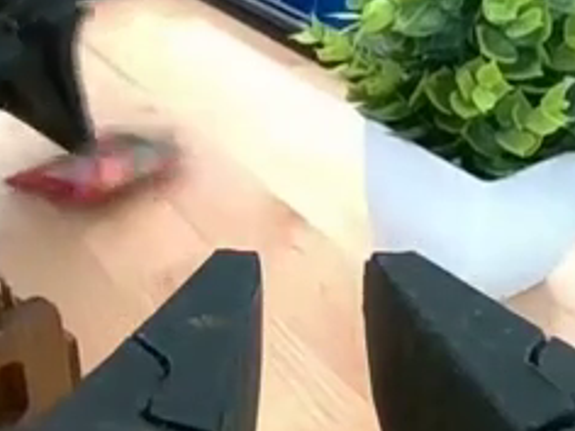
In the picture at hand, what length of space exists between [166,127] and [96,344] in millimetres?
178

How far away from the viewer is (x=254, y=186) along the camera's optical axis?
392 millimetres

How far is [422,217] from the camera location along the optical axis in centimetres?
29.6

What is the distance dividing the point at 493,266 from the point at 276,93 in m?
0.225

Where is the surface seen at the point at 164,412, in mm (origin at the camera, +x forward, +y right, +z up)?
(62, -10, -15)

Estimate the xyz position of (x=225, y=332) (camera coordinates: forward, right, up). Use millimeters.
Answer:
(77, -6, -11)

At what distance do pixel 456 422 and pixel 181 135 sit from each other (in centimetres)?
37.7

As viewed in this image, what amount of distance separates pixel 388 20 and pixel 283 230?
0.143 m

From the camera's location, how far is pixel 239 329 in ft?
0.255

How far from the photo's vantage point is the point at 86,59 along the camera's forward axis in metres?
0.532

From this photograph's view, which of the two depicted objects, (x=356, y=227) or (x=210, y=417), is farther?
(x=356, y=227)

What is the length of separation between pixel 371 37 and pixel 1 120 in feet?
0.868

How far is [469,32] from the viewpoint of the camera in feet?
0.827

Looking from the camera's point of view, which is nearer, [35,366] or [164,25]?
[35,366]

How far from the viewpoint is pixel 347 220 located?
1.209ft

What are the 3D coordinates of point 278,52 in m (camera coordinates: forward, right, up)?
(0.539, -0.007, 0.114)

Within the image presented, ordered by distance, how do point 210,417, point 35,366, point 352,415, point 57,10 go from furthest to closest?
point 57,10 → point 352,415 → point 35,366 → point 210,417

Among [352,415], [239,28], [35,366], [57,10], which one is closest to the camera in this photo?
[35,366]

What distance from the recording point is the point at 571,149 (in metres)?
0.272

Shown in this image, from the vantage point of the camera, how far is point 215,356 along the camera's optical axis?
71 mm

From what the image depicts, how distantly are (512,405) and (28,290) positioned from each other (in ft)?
0.943

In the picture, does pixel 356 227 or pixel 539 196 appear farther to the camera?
pixel 356 227

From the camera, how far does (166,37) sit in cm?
56.2
